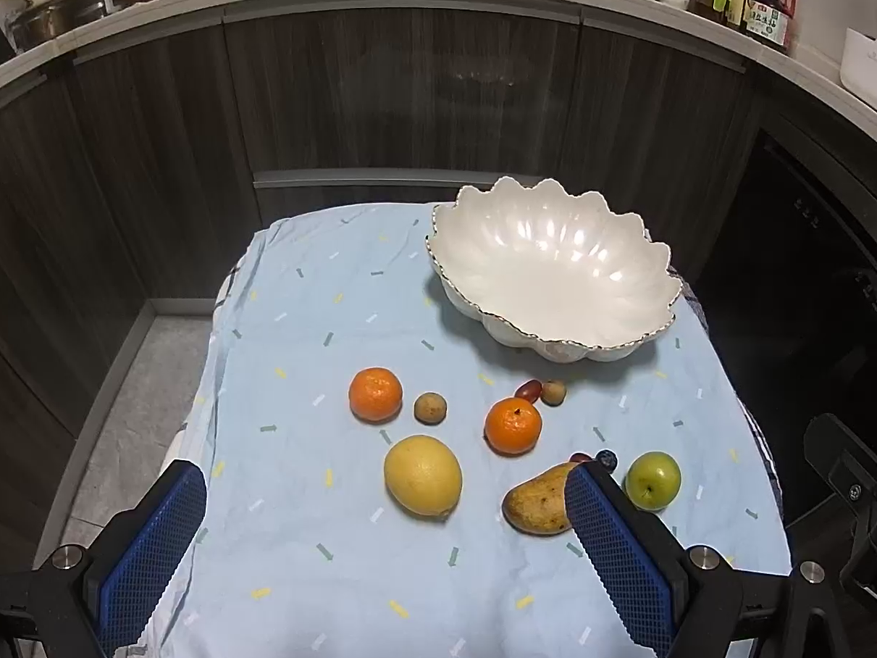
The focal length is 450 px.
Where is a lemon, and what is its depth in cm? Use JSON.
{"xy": [420, 468], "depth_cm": 29.8}
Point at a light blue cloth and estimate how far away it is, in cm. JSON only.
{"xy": [319, 619], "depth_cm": 26.4}
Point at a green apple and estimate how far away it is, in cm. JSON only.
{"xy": [653, 475], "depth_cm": 28.9}
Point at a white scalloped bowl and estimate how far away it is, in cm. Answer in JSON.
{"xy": [565, 279], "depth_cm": 49.5}
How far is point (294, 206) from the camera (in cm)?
84.9
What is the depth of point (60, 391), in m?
0.74
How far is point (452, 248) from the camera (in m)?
0.49
